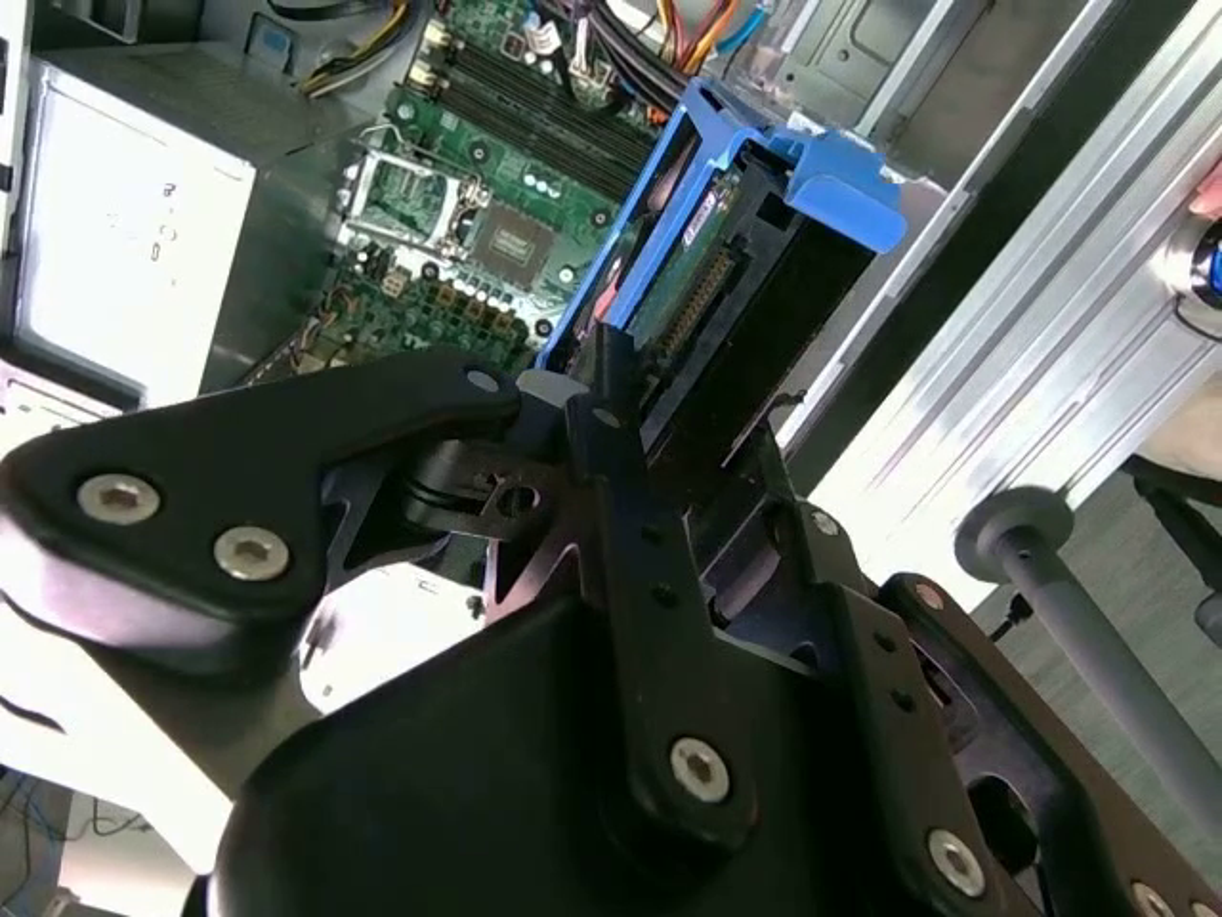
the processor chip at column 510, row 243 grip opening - 40 millimetres
